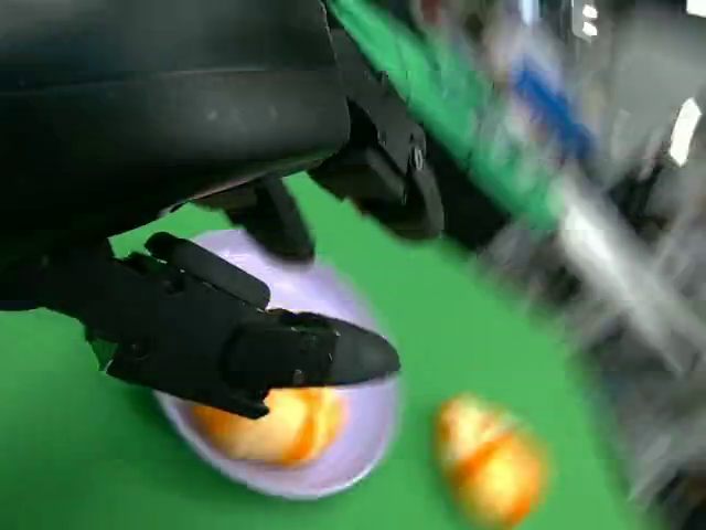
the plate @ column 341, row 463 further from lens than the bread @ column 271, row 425 Yes
